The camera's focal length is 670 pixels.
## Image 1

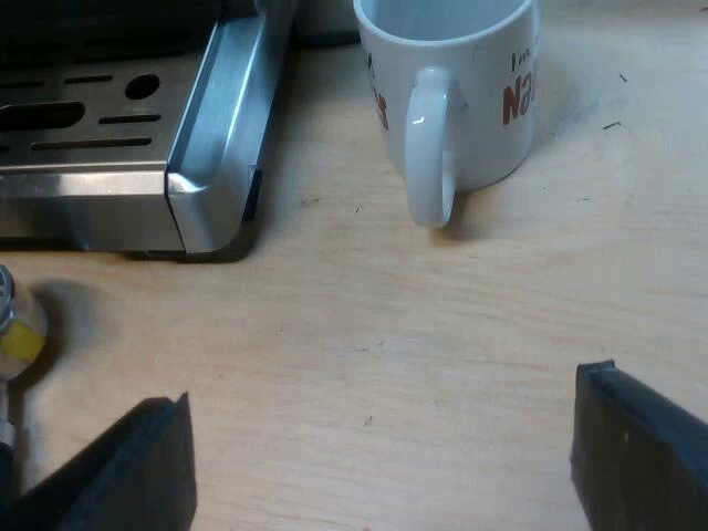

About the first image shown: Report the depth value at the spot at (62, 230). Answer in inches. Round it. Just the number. 14
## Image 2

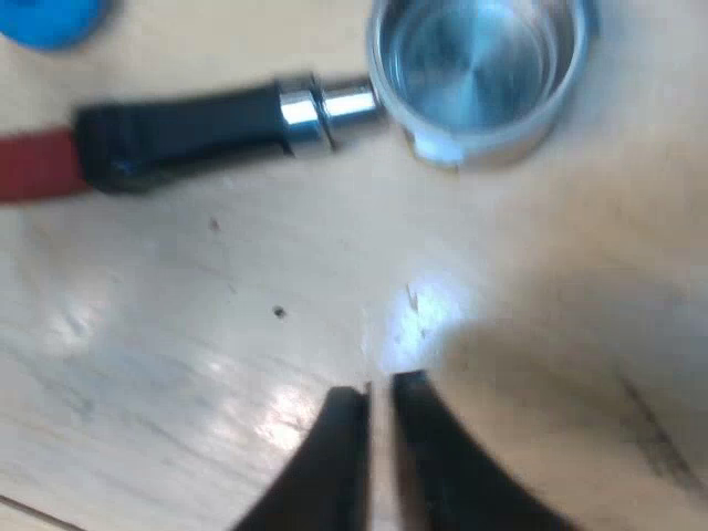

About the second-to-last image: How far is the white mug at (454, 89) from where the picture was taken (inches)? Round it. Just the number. 11
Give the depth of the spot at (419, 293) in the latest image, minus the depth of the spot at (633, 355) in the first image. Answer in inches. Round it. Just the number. -2
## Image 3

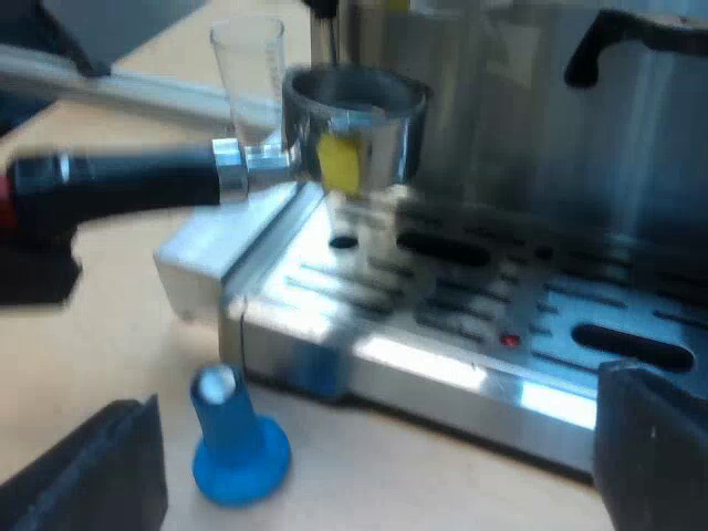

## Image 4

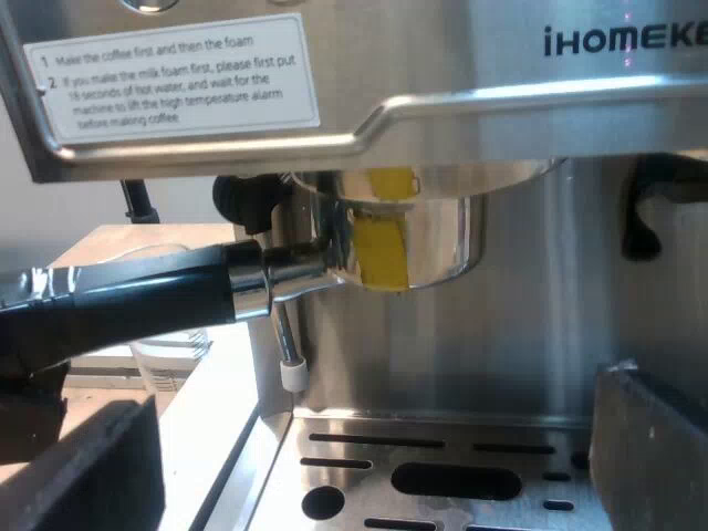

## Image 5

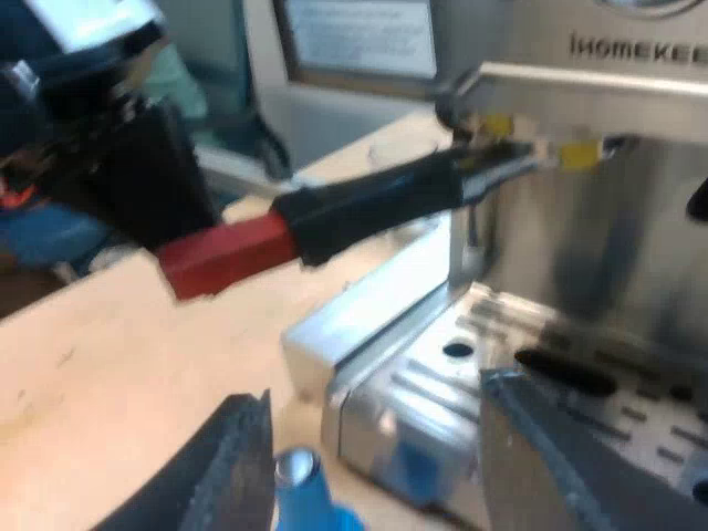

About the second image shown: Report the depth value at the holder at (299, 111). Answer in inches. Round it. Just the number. 8
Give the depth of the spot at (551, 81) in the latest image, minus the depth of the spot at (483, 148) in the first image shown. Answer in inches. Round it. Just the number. -5
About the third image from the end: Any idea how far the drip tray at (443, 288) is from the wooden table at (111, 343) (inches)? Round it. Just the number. 9
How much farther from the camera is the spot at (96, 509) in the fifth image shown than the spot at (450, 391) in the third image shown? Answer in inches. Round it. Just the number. 3
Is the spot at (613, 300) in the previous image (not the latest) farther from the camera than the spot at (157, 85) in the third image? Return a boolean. false
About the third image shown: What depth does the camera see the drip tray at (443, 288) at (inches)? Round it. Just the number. 14
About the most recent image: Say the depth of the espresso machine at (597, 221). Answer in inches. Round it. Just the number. 14
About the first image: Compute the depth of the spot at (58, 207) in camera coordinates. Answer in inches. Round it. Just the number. 13
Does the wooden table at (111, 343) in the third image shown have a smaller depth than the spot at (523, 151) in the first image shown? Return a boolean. false
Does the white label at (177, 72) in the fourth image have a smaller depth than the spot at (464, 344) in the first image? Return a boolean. true
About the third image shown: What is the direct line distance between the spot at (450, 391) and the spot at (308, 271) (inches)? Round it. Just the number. 4
